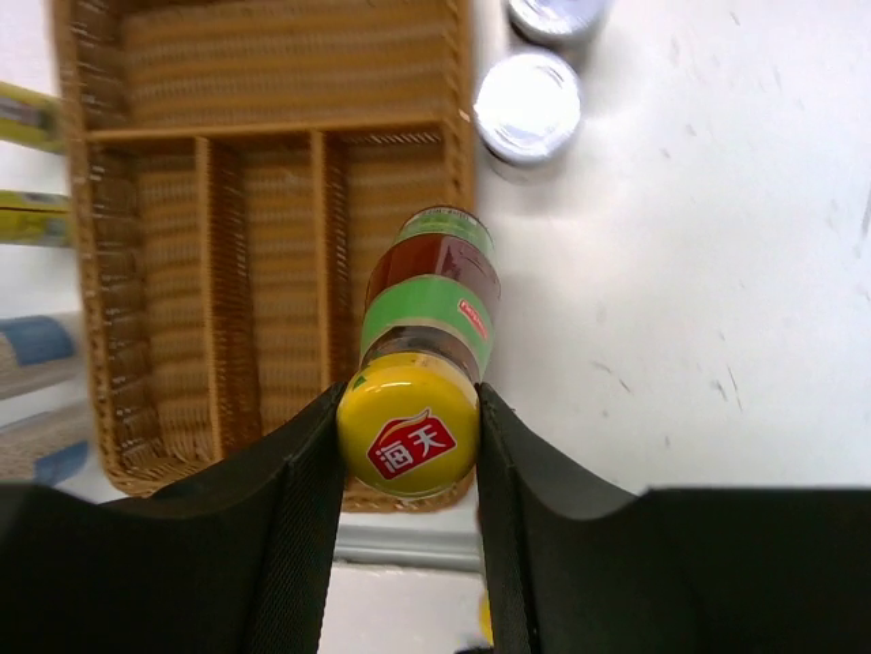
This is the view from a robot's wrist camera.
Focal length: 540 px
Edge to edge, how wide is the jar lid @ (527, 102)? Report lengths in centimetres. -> approx. 6.2 cm
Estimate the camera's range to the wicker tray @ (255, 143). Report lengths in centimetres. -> approx. 38.7 cm
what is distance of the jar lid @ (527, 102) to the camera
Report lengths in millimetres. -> approx. 300 mm
